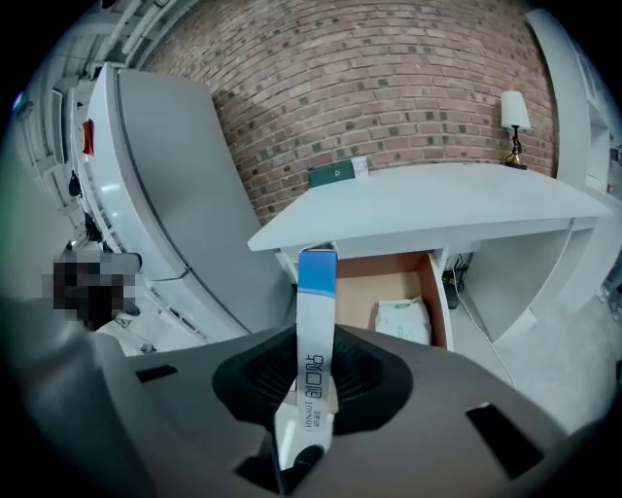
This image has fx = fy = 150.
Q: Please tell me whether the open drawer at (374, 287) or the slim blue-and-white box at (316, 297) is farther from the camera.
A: open drawer
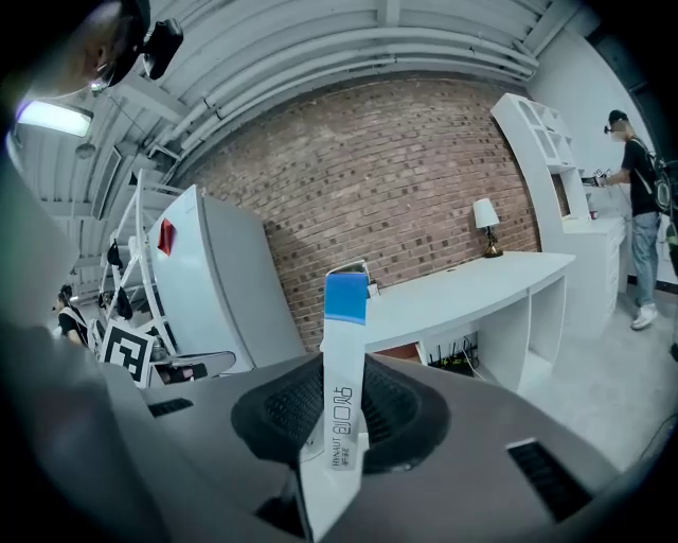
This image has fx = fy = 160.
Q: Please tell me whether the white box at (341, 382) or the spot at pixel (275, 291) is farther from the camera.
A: spot at pixel (275, 291)
